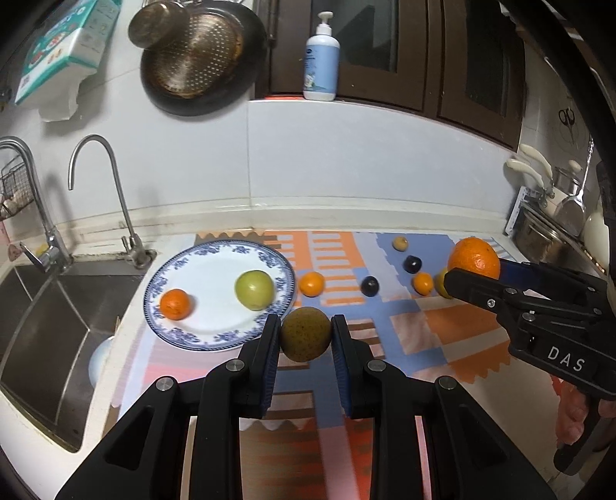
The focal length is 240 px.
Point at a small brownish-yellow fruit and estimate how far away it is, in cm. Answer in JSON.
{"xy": [304, 334], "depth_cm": 10.5}
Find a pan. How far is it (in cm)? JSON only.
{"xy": [191, 77], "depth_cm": 24.8}
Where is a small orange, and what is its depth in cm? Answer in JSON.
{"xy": [471, 254], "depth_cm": 12.7}
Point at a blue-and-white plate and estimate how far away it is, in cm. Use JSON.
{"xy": [206, 269], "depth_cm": 34.4}
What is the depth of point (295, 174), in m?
0.416
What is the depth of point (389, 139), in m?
0.385
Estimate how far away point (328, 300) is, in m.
0.310
